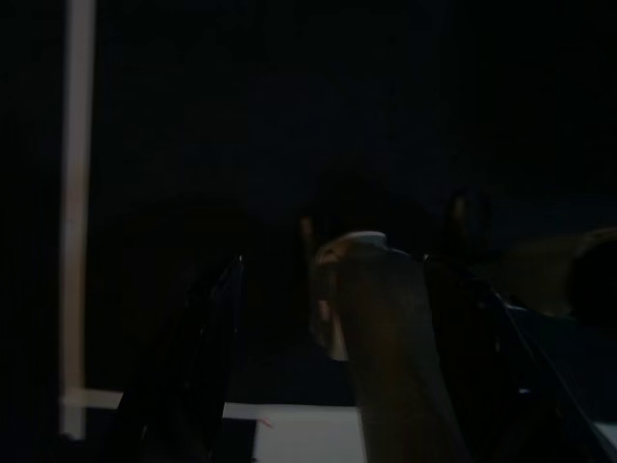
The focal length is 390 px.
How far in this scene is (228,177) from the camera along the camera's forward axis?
639 mm

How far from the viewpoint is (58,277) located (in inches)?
25.47

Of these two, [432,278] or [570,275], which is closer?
[432,278]

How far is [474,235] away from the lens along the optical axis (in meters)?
0.679

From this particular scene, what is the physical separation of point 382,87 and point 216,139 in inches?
11.09

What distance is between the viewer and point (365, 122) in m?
0.644

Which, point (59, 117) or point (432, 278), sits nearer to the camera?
point (432, 278)

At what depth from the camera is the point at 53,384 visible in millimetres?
671

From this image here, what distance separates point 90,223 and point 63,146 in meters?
0.128

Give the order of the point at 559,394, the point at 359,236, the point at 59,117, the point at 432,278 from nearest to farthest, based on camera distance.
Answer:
the point at 559,394 < the point at 432,278 < the point at 359,236 < the point at 59,117

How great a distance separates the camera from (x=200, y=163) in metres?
0.635

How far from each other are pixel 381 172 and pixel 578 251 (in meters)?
0.336

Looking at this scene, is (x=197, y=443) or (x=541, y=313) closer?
(x=197, y=443)

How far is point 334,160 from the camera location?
65.1 cm

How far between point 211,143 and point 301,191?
163 millimetres

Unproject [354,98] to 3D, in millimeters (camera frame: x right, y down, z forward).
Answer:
(66, -212, 639)

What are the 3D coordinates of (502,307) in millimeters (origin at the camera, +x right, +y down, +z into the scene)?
(39, 16, 81)

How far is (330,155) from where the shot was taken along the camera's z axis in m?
0.649

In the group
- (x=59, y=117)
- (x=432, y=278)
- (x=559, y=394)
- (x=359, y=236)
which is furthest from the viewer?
(x=59, y=117)

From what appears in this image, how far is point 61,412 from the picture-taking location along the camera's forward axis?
0.680 m

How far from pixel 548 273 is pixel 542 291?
0.066ft

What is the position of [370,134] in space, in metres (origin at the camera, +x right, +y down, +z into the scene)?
(0.094, -0.158, 0.651)

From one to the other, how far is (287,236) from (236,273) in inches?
21.91
